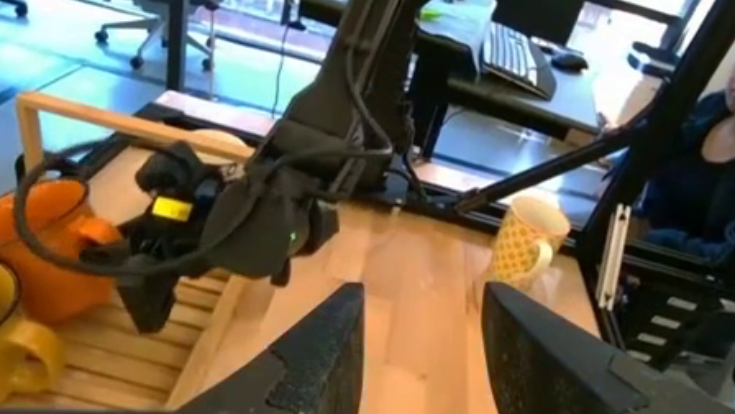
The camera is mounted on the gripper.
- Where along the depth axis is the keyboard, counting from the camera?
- Around 138.2 cm.
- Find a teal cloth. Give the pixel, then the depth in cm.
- No teal cloth in this image.
